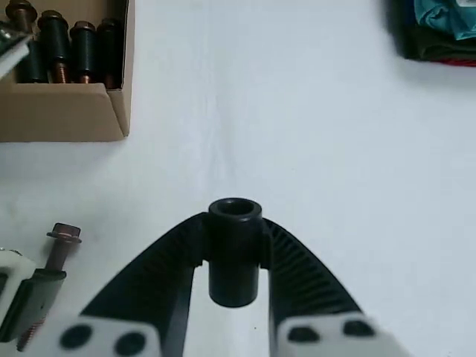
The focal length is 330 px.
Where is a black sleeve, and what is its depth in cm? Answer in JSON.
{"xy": [235, 260], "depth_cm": 12.2}
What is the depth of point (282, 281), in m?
0.095
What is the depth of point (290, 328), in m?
0.077
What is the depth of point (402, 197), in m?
0.270
